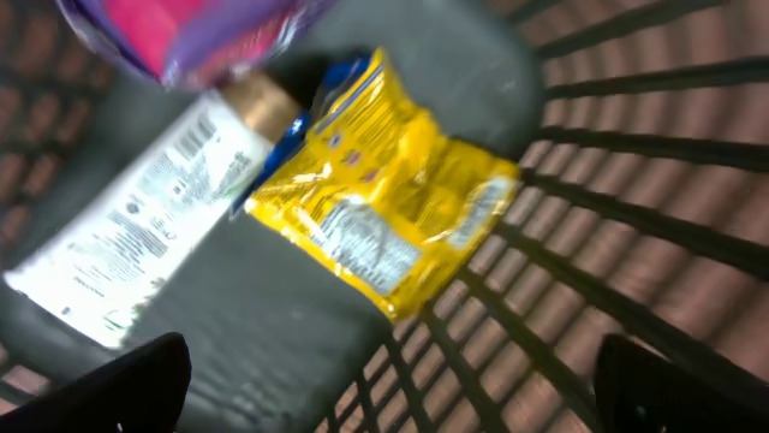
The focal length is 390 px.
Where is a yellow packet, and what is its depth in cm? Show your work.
Location: (388, 196)
Edge pixels: (324, 266), (440, 132)
Span in the image = sqrt((440 - 324)^2 + (266 - 132)^2) = 177 px
Actual span: about 12.3 cm
Depth = focal length * actual span / span in the image = 390 * 12.3 / 177 = 27.1 cm
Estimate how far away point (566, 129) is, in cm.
25.0
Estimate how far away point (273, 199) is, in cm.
25.0
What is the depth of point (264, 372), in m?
0.29
